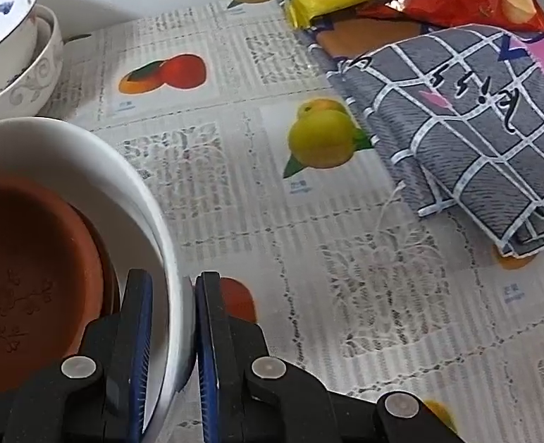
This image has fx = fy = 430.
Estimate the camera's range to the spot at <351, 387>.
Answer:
23.5 cm.
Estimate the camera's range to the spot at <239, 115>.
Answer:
34.2 cm.
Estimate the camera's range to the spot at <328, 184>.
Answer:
30.8 cm.
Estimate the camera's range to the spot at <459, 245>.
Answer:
27.0 cm.
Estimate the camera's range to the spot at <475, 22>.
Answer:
35.5 cm.
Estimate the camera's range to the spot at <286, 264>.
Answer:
27.6 cm.
